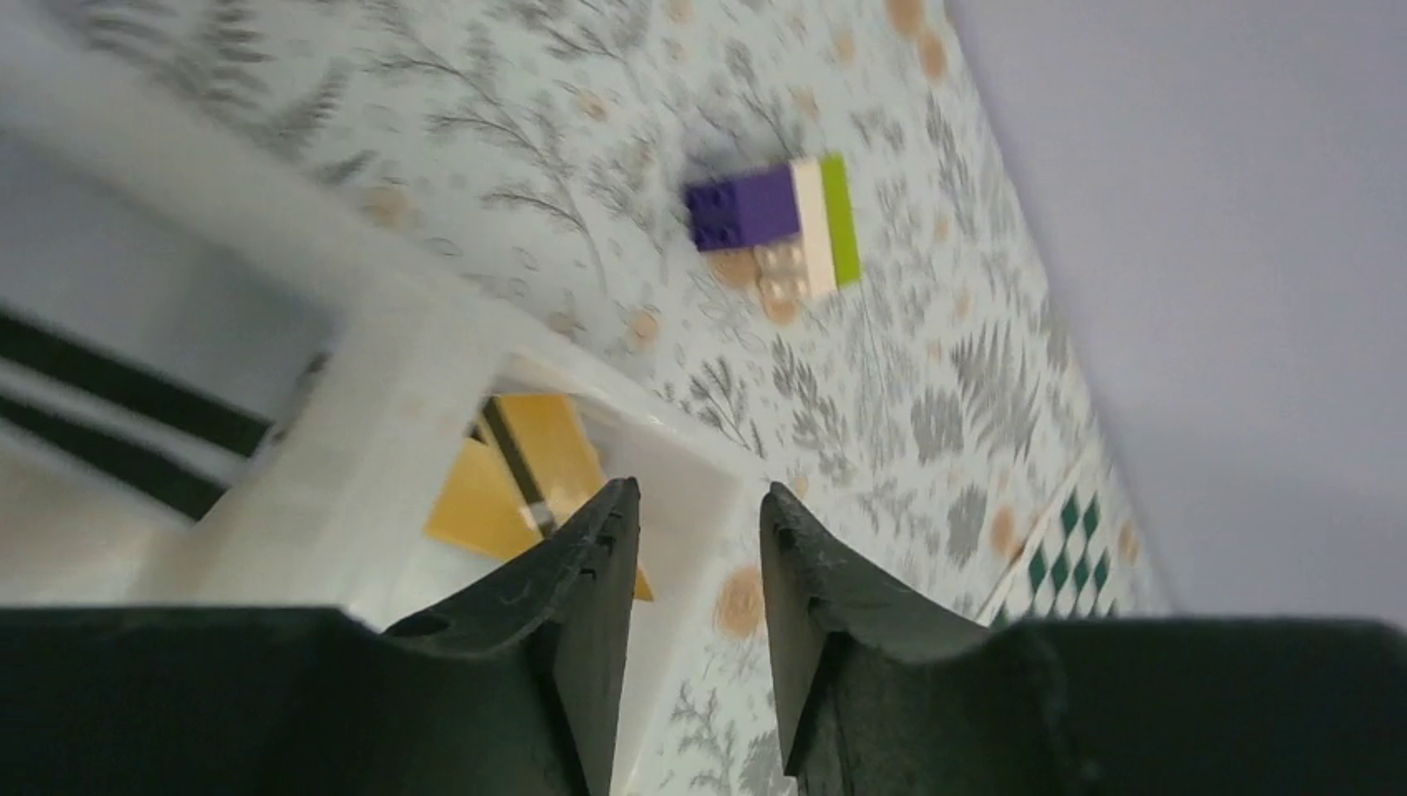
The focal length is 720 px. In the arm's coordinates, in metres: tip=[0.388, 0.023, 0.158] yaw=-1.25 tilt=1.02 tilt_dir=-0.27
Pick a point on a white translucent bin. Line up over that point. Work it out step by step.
White translucent bin: at (70, 108)
Spot straight below the gripper: (432, 430)
Error right in the image ≈ -0.093 m
Error up in the image ≈ 0.090 m
Image right, in the arm's axes = (cos(yaw), sin(yaw)) = (cos(-1.25), sin(-1.25)) = (0.315, -0.949)
Image up, in the arm's axes = (-sin(yaw), cos(yaw)) = (0.949, 0.315)
Move = error right * image right + error up * image up = -0.093 * (0.315, -0.949) + 0.090 * (0.949, 0.315) = (0.056, 0.117) m
New position = tip + move = (0.388, 0.023) + (0.056, 0.117) = (0.444, 0.140) m
Distance to move = sqrt(0.056^2 + 0.117^2) = 0.130 m
Lined up before the move (within 0.02 m)? 0.130 >= 0.02, so no
